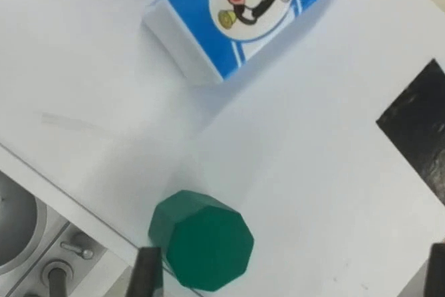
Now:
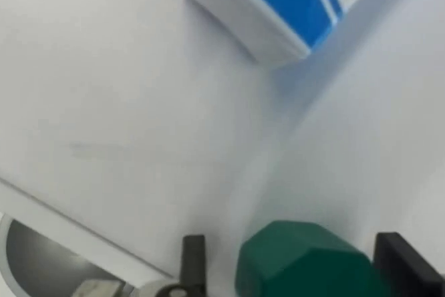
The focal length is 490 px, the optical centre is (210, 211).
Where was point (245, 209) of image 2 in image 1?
[163, 179]
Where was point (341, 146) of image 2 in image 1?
[234, 144]
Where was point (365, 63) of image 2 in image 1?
[256, 91]
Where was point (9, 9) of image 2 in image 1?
[10, 6]
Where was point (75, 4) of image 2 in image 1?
[60, 12]
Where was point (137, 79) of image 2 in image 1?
[98, 75]
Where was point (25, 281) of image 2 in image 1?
out of view
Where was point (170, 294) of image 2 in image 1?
on the gripper
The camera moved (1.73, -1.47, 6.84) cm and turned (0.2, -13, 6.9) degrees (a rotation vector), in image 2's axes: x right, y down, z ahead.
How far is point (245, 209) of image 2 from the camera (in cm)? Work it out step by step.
Same point in image 1: (163, 179)
Lens distortion: small
Without the rotation = (163, 179) rotated by (-0.2, 13, -6.9) degrees = (271, 180)
Disparity in y = 180 - 209 = -29 px
Pixels from centre = 180 - 211 = -31 px
Depth = (focal length * move down - pixels from centre * move ahead) / disparity = (490 * (-1.47) - (-31) * 6.84) / (-29) = (-720.3 - (-212.04)) / (-29) = -508.26 / (-29) = 17.5 cm
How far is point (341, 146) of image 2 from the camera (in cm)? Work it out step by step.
Same point in image 1: (234, 144)
Lens distortion: small
Without the rotation = (234, 144) rotated by (-0.2, 13, -6.9) degrees = (340, 134)
Disparity in y = 134 - 146 = -12 px
Pixels from centre = 134 - 211 = -77 px
Depth = (focal length * move down - pixels from centre * move ahead) / disparity = (490 * (-1.47) - (-77) * 6.84) / (-12) = (-720.3 - (-526.68)) / (-12) = -193.62 / (-12) = 16.1 cm
